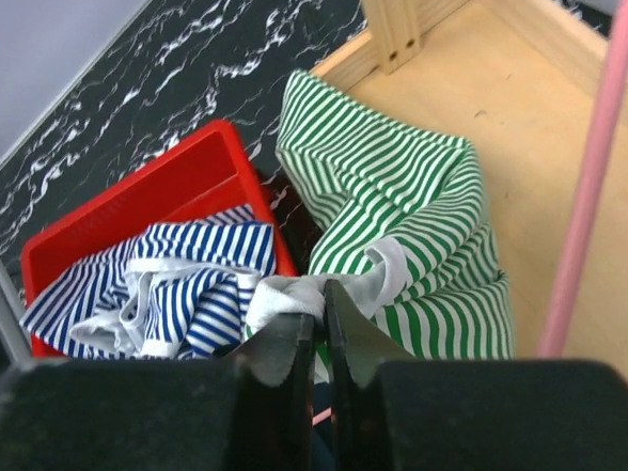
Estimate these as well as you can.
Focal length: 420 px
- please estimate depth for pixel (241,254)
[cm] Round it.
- Roughly 35 cm
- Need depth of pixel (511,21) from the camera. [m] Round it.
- Roughly 0.42 m
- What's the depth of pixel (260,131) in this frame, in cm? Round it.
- Roughly 51 cm
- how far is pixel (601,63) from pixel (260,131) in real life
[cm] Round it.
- Roughly 35 cm
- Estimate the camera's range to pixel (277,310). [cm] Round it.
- Roughly 11 cm
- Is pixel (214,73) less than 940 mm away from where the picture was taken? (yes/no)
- Yes
